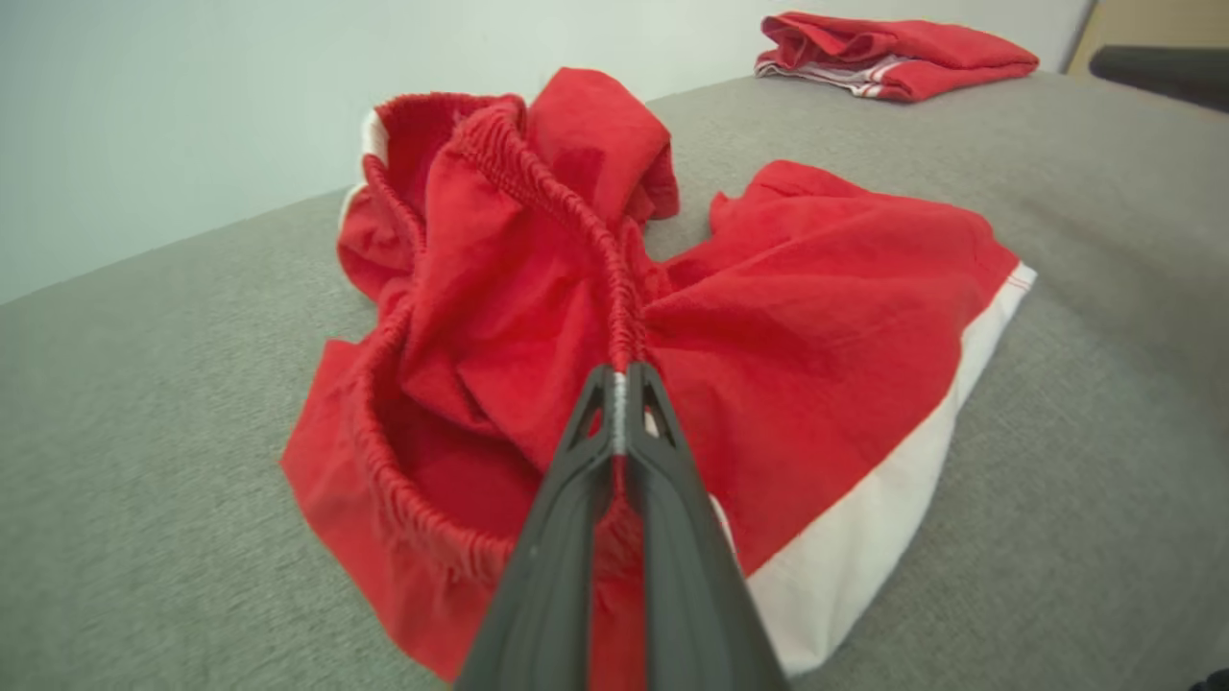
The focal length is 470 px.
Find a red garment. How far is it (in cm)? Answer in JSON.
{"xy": [898, 60], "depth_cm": 33.1}
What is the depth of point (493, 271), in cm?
13.2
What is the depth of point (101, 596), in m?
0.120
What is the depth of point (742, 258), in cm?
16.7
